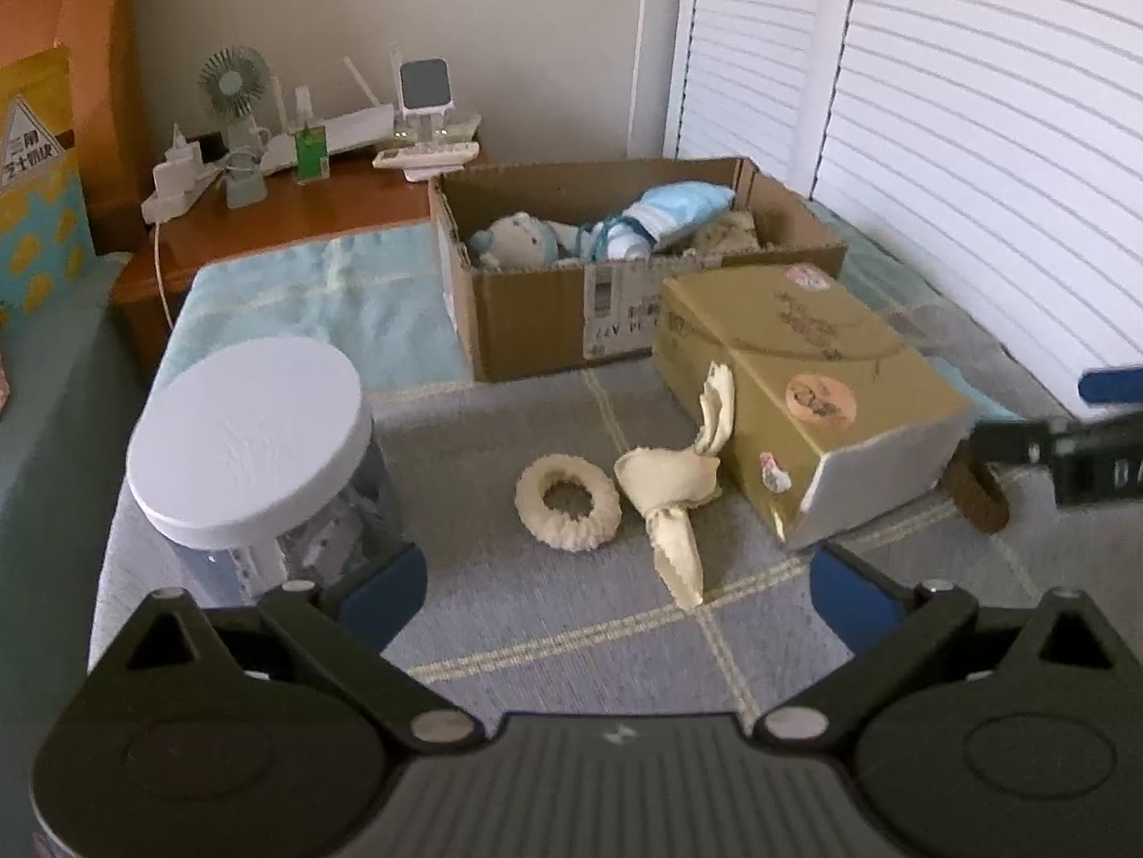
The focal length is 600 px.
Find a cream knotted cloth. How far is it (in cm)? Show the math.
Pixel: (678, 495)
Edge pixels: (613, 470), (721, 489)
Size in pixels = sqrt((721 - 613)^2 + (489 - 470)^2) = 110 px
Physical size: about 4.5 cm
Depth = focal length * physical size / size in pixels = 600 * 4.5 / 110 = 24.5 cm
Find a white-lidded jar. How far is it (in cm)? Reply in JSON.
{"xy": [256, 446], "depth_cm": 17.4}
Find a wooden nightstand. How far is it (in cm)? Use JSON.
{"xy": [302, 203], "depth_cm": 62.2}
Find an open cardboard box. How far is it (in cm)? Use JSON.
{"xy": [536, 316], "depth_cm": 28.9}
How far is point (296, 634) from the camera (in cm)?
7.5
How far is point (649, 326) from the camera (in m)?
0.32
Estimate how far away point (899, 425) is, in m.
0.22
